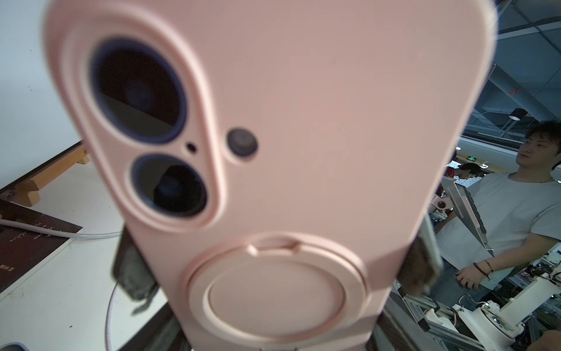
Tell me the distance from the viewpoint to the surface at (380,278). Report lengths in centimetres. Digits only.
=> 5.7
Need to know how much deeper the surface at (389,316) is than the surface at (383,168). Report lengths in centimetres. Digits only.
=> 2.5
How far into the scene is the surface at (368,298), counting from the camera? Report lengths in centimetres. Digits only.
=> 6.1
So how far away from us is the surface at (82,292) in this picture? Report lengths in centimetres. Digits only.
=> 28.5
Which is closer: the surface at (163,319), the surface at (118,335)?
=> surface at (163,319)
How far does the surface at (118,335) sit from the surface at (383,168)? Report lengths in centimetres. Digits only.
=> 39.1
